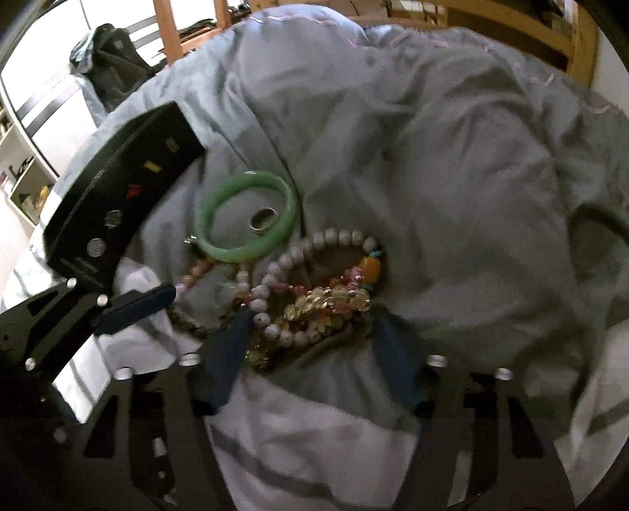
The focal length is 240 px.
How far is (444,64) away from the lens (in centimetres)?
13.9

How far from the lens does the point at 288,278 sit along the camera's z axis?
0.428 ft

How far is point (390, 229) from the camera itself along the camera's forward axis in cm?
12.5

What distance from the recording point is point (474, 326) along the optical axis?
84 mm

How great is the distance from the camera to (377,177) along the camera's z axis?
5.33 inches

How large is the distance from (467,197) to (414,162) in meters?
0.042

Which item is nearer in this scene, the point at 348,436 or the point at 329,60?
the point at 348,436

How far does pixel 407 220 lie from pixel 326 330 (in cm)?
7.2

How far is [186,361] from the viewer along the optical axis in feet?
0.234

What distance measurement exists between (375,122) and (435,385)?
0.145 m

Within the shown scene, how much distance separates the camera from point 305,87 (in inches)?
6.54

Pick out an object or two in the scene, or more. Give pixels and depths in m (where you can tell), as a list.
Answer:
- white bead bracelet (315,244)
- black jewelry box (118,197): 0.140 m
- crumpled grey duvet (452,177): 0.107 m
- office chair (102,75)
- green bangle (249,214)

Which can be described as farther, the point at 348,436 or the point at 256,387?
the point at 256,387

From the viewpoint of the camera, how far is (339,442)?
0.264ft

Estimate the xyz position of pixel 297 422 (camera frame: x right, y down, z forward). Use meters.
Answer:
(-0.008, 0.077, 0.092)

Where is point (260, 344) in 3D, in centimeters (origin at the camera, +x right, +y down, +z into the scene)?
(-2.8, 4.6, 11.6)

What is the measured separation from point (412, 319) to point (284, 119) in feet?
0.562

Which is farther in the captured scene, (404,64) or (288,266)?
(404,64)
